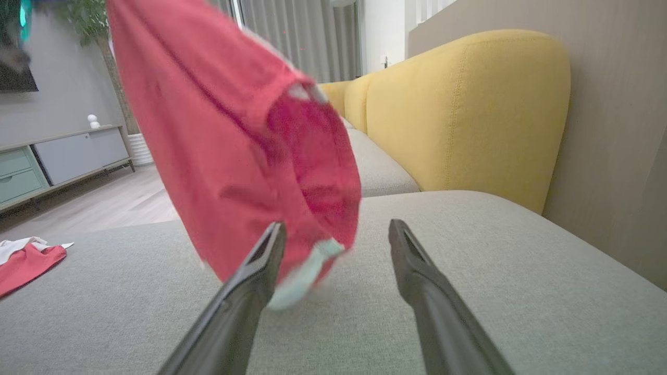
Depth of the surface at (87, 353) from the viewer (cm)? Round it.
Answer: 22
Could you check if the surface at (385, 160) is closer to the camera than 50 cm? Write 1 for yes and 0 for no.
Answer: 0
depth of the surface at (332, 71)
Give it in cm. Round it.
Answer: 340
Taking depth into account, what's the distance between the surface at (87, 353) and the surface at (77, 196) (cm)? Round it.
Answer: 267
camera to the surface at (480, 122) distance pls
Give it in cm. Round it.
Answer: 57
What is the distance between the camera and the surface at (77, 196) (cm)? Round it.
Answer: 207
